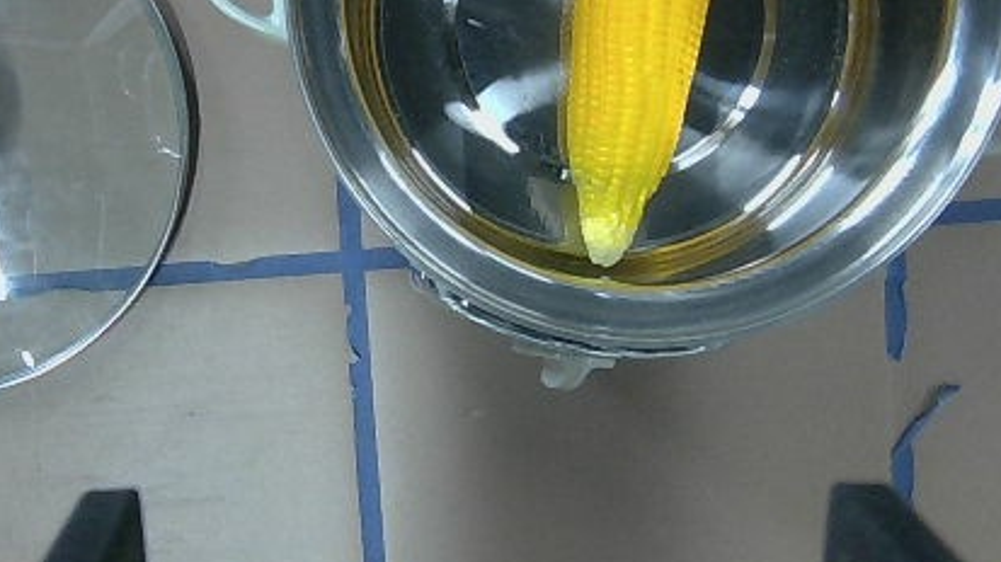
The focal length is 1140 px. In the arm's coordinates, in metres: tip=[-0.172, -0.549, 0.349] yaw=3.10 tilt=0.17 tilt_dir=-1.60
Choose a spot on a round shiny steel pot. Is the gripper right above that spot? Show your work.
Round shiny steel pot: at (864, 32)
Spot straight below the gripper: (448, 300)
Offset right in the image ~ 0.156 m
Offset up in the image ~ 0.105 m
Image right, in the arm's axes = (cos(yaw), sin(yaw)) = (cos(3.10), sin(3.10)) = (-0.999, 0.042)
Image up, in the arm's axes = (-sin(yaw), cos(yaw)) = (-0.042, -0.999)
Move = offset right * image right + offset up * image up = 0.156 * (-0.999, 0.042) + 0.105 * (-0.042, -0.999) = (-0.160, -0.098) m
Goal = tip + move = (-0.172, -0.549) + (-0.160, -0.098) = (-0.332, -0.647) m
Distance to move = sqrt((-0.160)**2 + (-0.098)**2) = 0.188 m
Lined up (within 0.02 m)? 0.188 >= 0.02, so no
